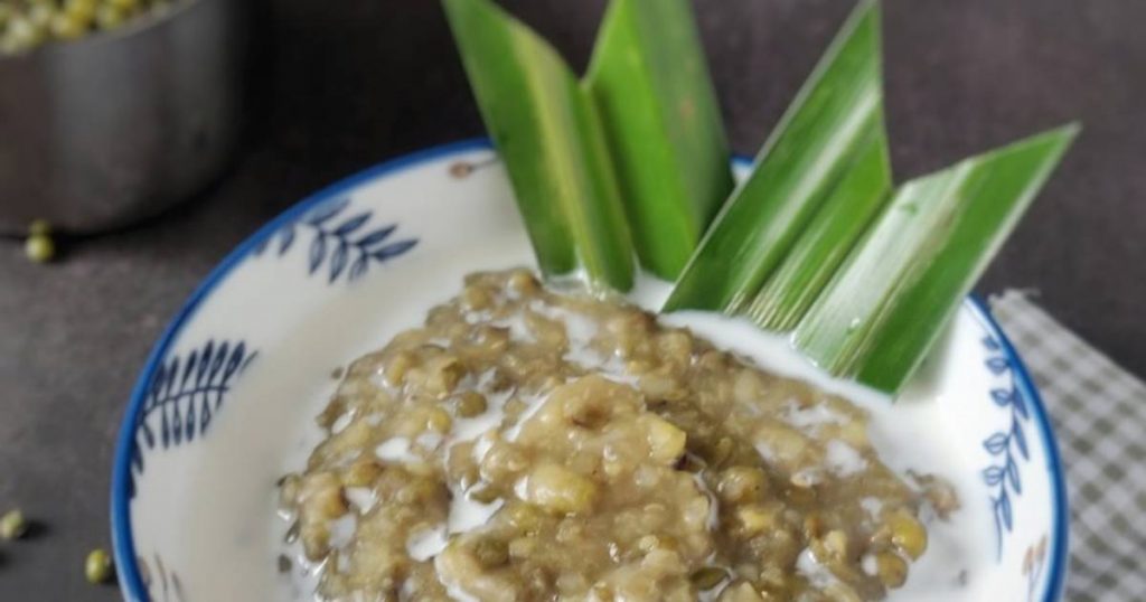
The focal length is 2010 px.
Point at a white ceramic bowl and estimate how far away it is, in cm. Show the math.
Location: (379, 291)
Endpoints: (146, 367), (1046, 422)
Span in pixels = sqrt((1046 - 146)**2 + (422 - 367)**2) = 902 px
Physical span ~ 16.3 cm
Depth = focal length * physical span / span in pixels = 2010 * 16.3 / 902 = 36.3 cm
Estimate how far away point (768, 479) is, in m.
0.346
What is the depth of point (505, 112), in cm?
38.2
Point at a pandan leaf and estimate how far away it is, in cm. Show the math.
Location: (923, 262)
Endpoints: (823, 367), (1072, 124)
Span in pixels = sqrt((1072 - 823)**2 + (367 - 124)**2) = 348 px
Physical span ~ 6.4 cm
Depth = focal length * physical span / span in pixels = 2010 * 6.4 / 348 = 37.0 cm
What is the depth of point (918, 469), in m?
0.360
